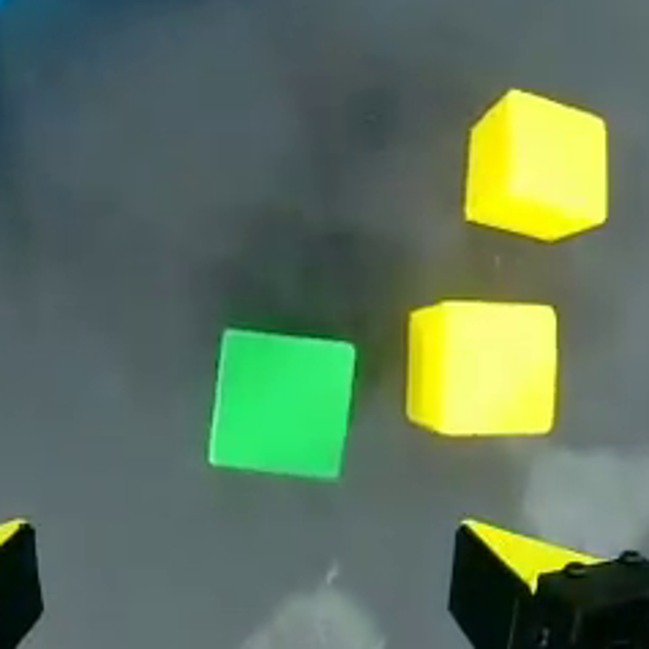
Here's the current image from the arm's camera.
### Estimate the green cube located at (282, 410)'s real width, not how big it looks in the image. Answer in centimetres.
2.8

### camera to the green cube located at (282, 410) distance pls
Answer in centimetres.
12.1

### In this picture, how far from the camera is the yellow cube located at (535, 159)? Answer in centimetres.
12.2

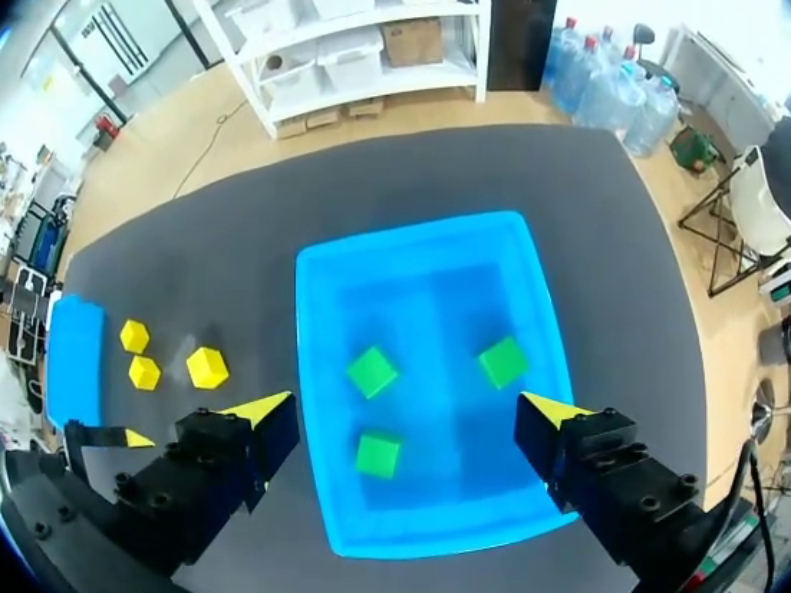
### camera to the green cube located at (504, 362) distance pls
Answer in centimetres.
20.8

### In this picture, how far from the camera is the yellow cube located at (208, 372)? Answer in centimetres.
23.3

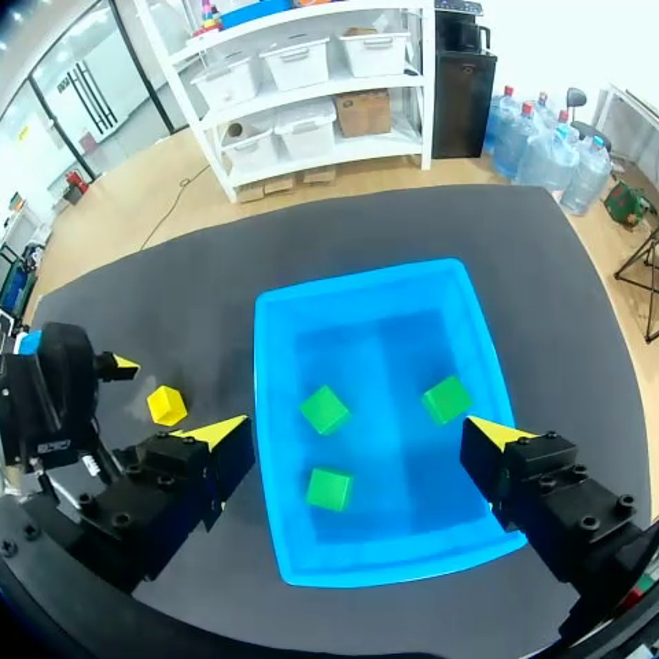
### camera to the green cube located at (448, 398) distance pls
Answer in centimetres.
21.0

### In this picture, how far from the camera is the yellow cube located at (168, 408)? Answer in centimetres.
23.2

